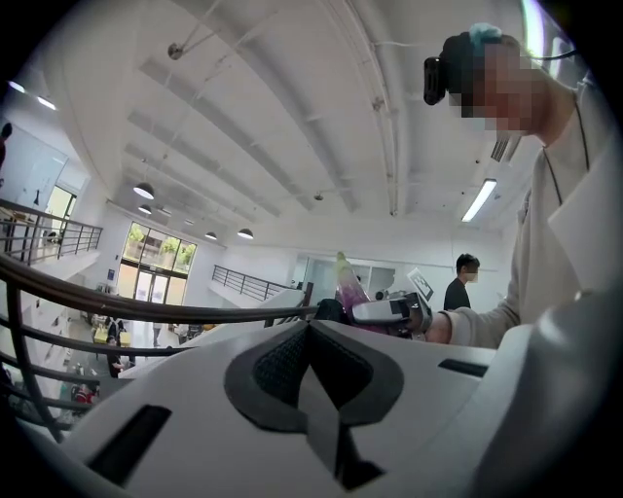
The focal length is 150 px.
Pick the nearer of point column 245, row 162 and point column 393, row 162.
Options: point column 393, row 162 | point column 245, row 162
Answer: point column 393, row 162
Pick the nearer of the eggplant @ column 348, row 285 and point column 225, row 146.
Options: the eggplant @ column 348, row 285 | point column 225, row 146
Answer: the eggplant @ column 348, row 285
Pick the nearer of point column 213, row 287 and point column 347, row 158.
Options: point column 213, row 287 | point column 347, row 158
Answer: point column 347, row 158
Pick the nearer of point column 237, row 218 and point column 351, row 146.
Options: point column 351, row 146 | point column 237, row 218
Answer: point column 351, row 146
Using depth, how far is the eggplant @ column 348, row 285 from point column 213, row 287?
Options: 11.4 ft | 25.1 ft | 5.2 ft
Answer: 25.1 ft
